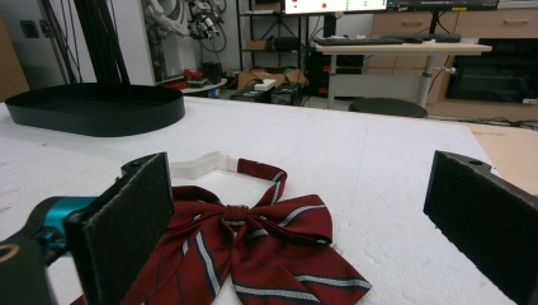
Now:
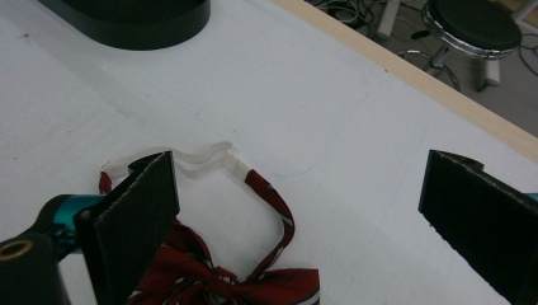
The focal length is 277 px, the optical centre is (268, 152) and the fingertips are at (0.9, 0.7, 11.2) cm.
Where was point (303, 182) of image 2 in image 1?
[286, 163]
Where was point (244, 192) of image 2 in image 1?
[239, 177]
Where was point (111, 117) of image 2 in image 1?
[118, 165]
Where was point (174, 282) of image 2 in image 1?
[193, 218]
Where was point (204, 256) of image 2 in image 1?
[215, 200]
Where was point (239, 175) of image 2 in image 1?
[232, 167]
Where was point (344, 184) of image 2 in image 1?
[319, 158]
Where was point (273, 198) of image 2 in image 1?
[265, 169]
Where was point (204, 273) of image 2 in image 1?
[218, 207]
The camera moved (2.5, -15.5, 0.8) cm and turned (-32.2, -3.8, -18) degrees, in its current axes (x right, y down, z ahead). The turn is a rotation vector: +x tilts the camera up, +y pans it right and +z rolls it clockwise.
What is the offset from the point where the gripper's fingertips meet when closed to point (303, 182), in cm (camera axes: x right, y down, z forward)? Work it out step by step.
Same point in image 1: (286, 163)
Lens distortion: small
Without the rotation = (286, 163) rotated by (32.2, 3.8, 18) degrees = (331, 5)
Shift in y = 5 - 182 = -177 px
Pixels from centre = 5 - 152 = -147 px
Depth = (focal length * move down - pixels from centre * move ahead) / shift = (277 * (-15.5) - (-147) * 0.8) / (-177) = (-4293.5 - (-117.6)) / (-177) = -4175.9 / (-177) = 23.6 cm
Right of the camera = (x - centre x) * depth / focal length = (303 - 268) * 23.6 / 277 = 3.0 cm
Down from the camera = (y - centre y) * depth / focal length = (182 - 152) * 23.6 / 277 = 2.6 cm
From the fingertips = (right, down, depth) - fingertips = (3.0, 2.6, 23.6) - (0.9, 0.7, 11.2) = (2.1, 1.9, 12.4) cm
Would closing now pinch that exact spot? no
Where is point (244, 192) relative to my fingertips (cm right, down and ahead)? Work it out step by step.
Same point in image 1: (239, 177)
Lens distortion: small
Without the rotation = (239, 177) rotated by (32.2, 3.8, 18) degrees = (275, 5)
Shift in y = 5 - 192 = -187 px
Pixels from centre = 5 - 152 = -147 px
Depth = (focal length * move down - pixels from centre * move ahead) / shift = (277 * (-15.5) - (-147) * 0.8) / (-187) = (-4293.5 - (-117.6)) / (-187) = -4175.9 / (-187) = 22.3 cm
Right of the camera = (x - centre x) * depth / focal length = (244 - 268) * 22.3 / 277 = -1.9 cm
Down from the camera = (y - centre y) * depth / focal length = (192 - 152) * 22.3 / 277 = 3.2 cm
From the fingertips = (right, down, depth) - fingertips = (-1.9, 3.2, 22.3) - (0.9, 0.7, 11.2) = (-2.8, 2.5, 11.1) cm
Would closing now pinch that exact spot? no
